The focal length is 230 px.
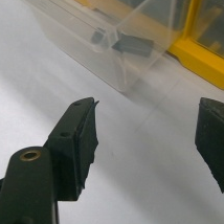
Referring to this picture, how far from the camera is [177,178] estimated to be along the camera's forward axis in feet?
0.629

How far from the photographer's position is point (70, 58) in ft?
0.872

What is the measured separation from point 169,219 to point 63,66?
0.620 feet

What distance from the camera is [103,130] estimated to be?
0.721 ft

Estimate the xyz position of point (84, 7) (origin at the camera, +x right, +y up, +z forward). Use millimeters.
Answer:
(-36, 139, 305)

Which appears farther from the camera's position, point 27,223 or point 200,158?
point 200,158

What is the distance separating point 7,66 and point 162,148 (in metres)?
0.196

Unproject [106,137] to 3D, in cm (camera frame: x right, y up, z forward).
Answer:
(-0.5, -2.4, 21.6)

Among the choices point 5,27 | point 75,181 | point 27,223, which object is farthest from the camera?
point 5,27

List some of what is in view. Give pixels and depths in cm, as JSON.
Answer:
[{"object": "drawer", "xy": [116, 31], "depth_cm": 14.0}]

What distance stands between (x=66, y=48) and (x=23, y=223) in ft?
0.659

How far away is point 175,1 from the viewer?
17.4cm

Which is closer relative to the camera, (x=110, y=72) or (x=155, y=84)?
(x=110, y=72)

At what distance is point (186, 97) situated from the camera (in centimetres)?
22.6

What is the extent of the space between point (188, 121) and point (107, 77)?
8.8cm

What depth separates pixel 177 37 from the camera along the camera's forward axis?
0.222 m

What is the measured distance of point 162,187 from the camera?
0.190 m

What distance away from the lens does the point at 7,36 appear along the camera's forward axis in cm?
29.2
